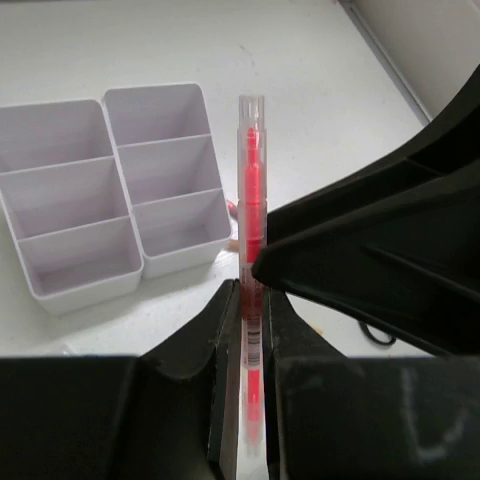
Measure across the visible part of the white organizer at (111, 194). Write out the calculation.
True size ≈ 18.5 cm
Opposite edges: (88, 100), (128, 292)
Size in the image = √((128 - 88)² + (292 - 100)²) = 196 px
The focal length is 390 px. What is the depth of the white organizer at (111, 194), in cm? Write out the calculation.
Distance from the camera = focal length × true size / size in the image = 390 × 18.5 / 196 = 36.8 cm
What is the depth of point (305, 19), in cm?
69.2
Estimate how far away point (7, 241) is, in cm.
39.4
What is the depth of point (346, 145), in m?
0.610
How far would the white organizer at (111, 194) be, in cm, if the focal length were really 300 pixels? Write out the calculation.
Distance from the camera = focal length × true size / size in the image = 300 × 18.5 / 196 = 28.3 cm
